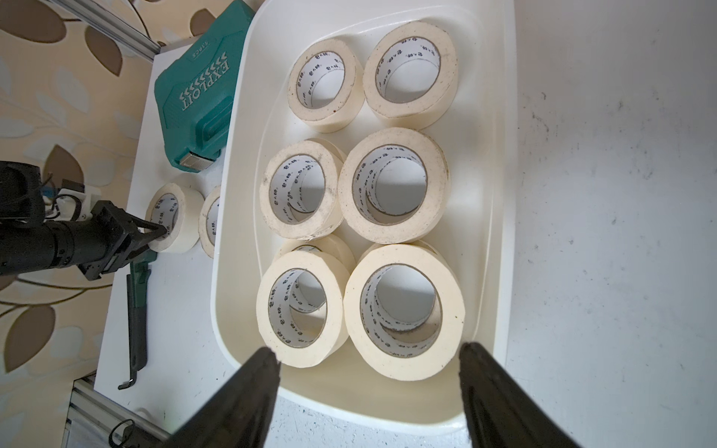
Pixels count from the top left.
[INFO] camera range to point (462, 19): 31cm
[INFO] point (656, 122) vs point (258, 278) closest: Point (656, 122)
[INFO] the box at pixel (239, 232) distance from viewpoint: 34cm
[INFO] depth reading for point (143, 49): 59cm
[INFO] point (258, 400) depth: 8cm
